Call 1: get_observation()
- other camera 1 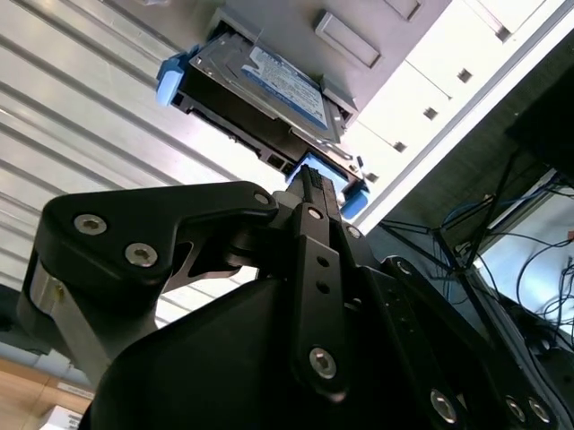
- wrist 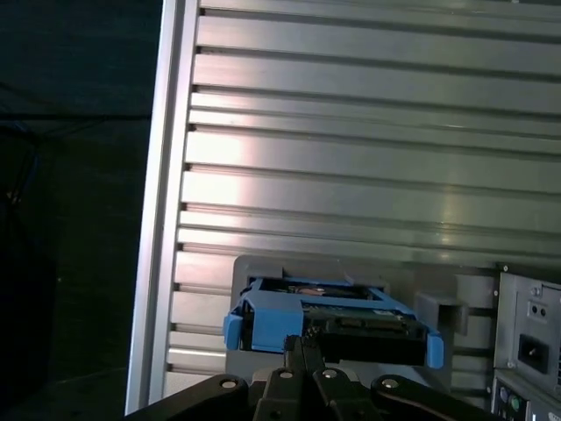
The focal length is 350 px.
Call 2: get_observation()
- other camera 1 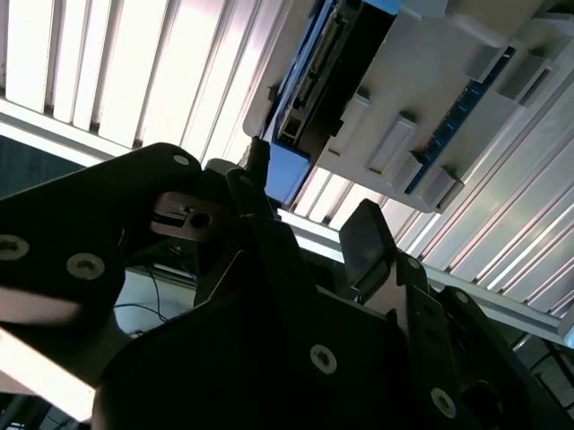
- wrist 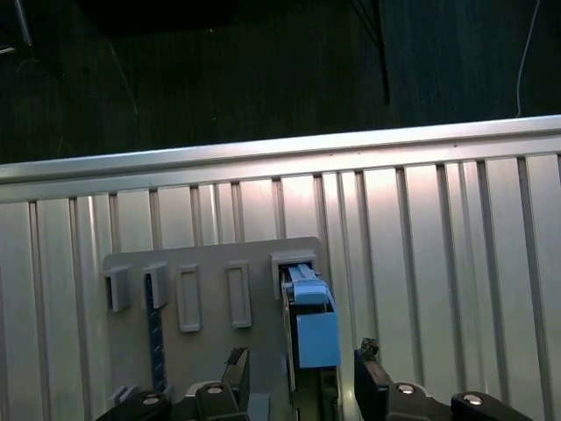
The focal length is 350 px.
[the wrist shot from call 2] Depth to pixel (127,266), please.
Estimated at 32.1 cm.
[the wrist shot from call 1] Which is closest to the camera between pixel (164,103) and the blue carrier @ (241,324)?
The blue carrier @ (241,324) is closest.
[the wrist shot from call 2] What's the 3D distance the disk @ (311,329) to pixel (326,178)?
It's about 18.8 cm.
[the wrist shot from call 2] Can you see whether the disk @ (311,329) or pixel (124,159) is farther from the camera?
Pixel (124,159).
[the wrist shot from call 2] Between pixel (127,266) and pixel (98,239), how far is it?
~4.1 cm
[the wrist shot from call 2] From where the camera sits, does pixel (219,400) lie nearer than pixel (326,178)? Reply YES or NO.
YES.
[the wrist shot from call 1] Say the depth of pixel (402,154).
Somewhere near 34.3 cm.
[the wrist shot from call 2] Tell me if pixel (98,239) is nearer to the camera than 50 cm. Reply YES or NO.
YES.
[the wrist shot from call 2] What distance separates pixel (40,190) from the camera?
The depth is 33.0 cm.
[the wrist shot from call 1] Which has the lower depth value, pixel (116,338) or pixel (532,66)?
Pixel (532,66) is closer to the camera.
